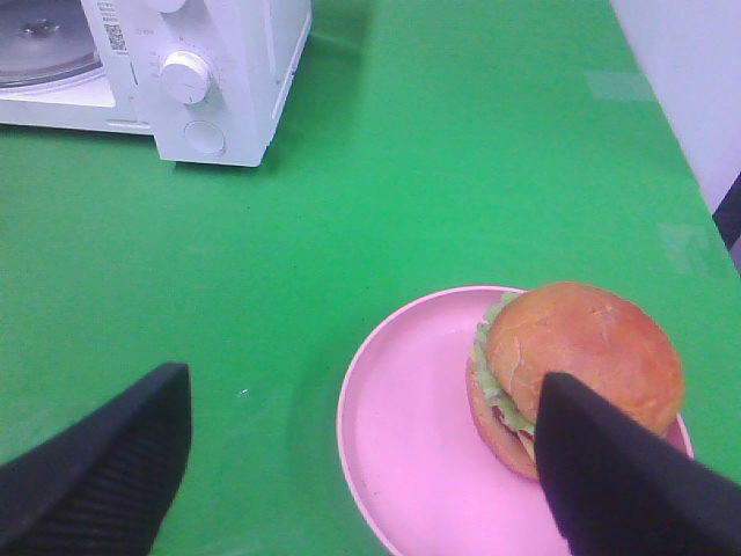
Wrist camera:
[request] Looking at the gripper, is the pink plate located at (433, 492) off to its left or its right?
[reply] Right.
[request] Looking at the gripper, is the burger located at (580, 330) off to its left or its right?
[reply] Right.
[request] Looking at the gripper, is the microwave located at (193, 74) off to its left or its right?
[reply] Left.
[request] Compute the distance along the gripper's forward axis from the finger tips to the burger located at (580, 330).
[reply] 16.2 cm.
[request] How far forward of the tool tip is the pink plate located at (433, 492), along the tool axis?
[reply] 17.5 cm.
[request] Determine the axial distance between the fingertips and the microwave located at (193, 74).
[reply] 35.8 cm.
